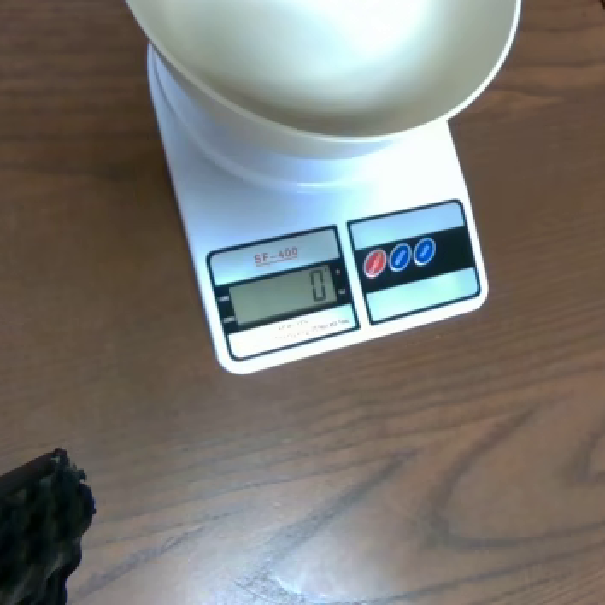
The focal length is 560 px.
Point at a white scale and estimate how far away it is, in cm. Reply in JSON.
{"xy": [335, 246], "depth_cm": 28.7}
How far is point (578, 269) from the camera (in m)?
0.346
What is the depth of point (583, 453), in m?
0.330
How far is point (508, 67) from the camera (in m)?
0.353
